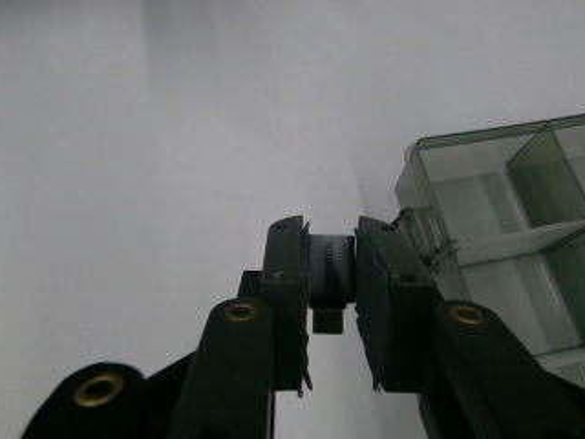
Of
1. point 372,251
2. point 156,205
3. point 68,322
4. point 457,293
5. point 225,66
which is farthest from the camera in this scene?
point 225,66

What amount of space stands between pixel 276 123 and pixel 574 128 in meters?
0.147

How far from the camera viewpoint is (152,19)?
25.3 centimetres

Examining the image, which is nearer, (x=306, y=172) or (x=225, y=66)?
(x=306, y=172)

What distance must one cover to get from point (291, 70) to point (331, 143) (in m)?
0.056

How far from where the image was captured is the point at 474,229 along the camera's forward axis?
20.1cm

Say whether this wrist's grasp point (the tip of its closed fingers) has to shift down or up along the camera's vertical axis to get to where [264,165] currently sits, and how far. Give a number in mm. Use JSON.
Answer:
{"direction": "up", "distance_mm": 38}

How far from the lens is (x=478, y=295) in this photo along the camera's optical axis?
188mm

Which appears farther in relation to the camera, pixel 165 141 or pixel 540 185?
pixel 165 141

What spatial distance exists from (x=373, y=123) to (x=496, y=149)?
6.6cm

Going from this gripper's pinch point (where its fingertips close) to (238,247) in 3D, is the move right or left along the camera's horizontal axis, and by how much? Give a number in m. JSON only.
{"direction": "left", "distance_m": 0.035}

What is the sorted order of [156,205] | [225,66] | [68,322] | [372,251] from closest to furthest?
[372,251] → [68,322] → [156,205] → [225,66]

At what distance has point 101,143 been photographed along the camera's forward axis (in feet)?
0.716

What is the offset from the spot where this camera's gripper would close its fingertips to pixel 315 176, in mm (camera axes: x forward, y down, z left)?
(100, -31, -4)

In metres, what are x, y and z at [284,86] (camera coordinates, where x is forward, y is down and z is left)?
(0.234, -0.078, 0.005)

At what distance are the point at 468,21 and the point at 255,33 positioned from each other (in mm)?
139

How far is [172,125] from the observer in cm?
22.3

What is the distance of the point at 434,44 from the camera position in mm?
248

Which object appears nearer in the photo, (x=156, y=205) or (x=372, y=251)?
(x=372, y=251)

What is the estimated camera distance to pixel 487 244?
0.516 ft

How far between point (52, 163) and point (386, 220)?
0.182m

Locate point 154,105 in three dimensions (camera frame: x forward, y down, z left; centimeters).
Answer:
(22.8, -6.6, 8.0)

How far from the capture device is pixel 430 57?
0.244 meters

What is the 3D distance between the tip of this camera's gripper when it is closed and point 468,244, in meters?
0.074

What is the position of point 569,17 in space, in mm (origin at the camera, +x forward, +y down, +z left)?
(258, -132, -180)

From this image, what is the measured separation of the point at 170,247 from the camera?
0.643ft

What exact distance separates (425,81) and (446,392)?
21.2 cm
